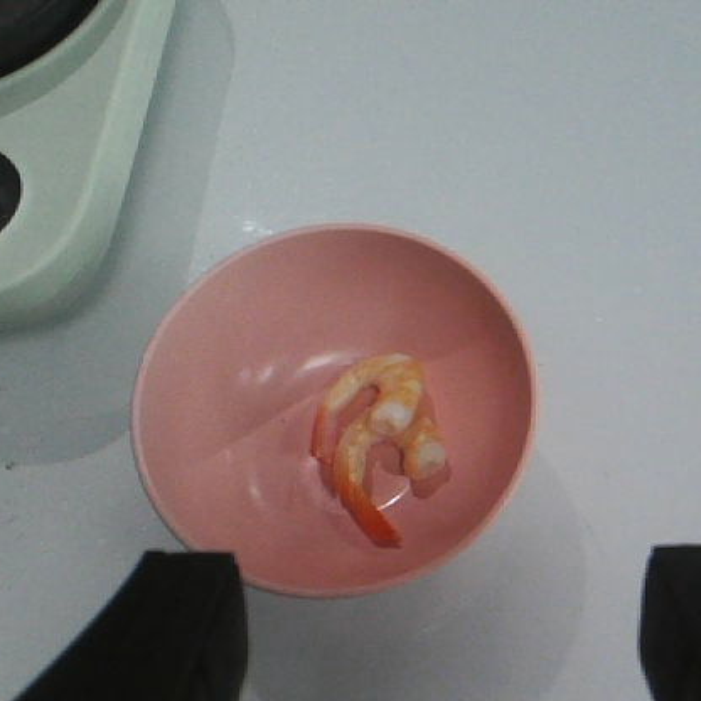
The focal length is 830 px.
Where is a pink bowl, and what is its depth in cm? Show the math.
Location: (250, 349)
Edge pixels: (170, 310), (500, 508)
Apparent size = √((500 - 170)² + (508 - 310)²) = 385 px
Actual size ≈ 13.4 cm
Distance = focal length · actual size / apparent size = 830 · 13.4 / 385 = 28.9 cm
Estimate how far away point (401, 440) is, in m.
0.319
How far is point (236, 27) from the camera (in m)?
0.440
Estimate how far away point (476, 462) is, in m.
0.305
